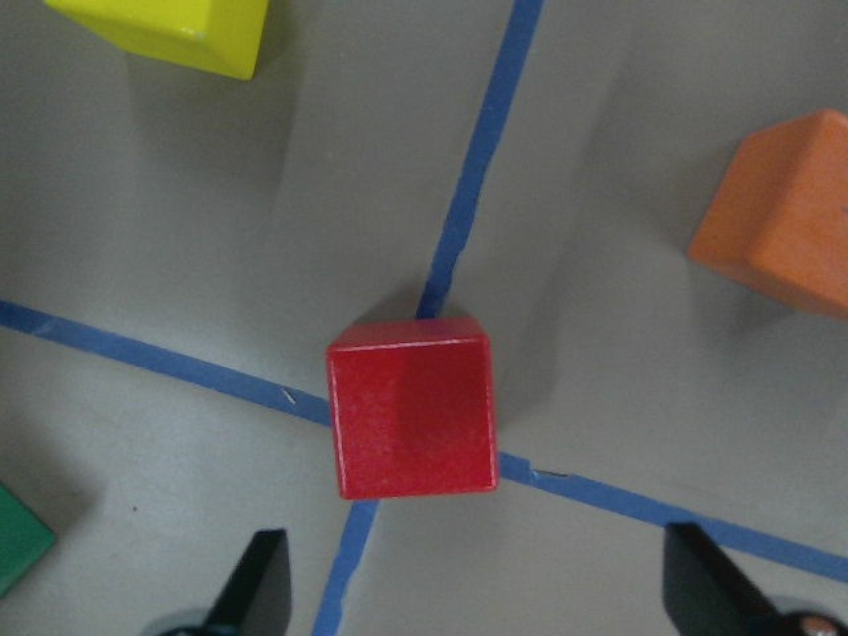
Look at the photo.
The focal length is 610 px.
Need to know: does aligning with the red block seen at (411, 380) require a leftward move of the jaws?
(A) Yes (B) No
A
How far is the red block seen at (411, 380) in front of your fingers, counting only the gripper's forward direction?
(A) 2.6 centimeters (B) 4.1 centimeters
A
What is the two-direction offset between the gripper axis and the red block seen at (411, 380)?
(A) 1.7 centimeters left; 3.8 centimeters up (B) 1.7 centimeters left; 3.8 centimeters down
A
